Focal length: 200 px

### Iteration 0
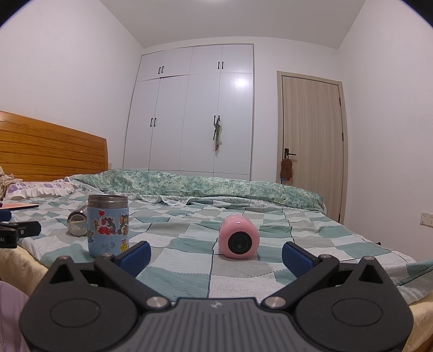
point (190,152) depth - 2.42 metres
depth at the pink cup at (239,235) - 0.38 metres

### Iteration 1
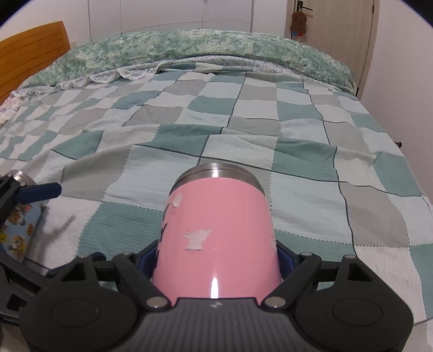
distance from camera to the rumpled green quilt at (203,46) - 0.61 metres
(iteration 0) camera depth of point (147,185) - 1.35 metres
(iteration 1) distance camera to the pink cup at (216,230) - 0.10 metres
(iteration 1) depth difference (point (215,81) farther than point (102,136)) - 0.23 metres
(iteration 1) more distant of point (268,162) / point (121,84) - Point (121,84)
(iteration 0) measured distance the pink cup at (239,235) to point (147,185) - 1.12 metres
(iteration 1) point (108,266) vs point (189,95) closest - Point (108,266)
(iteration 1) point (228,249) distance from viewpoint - 0.09 metres
